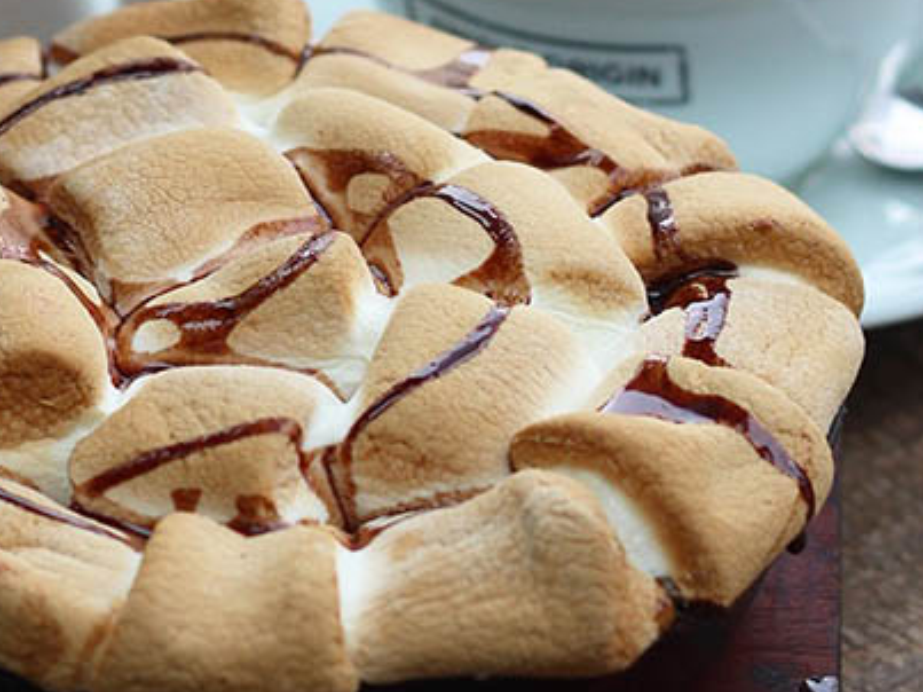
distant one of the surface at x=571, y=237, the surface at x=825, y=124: surface at x=825, y=124
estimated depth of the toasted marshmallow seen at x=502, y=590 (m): 0.363
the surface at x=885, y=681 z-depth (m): 0.434
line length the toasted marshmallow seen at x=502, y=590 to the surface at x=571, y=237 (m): 0.054
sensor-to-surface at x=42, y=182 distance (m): 0.415
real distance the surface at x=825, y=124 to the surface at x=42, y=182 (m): 0.153
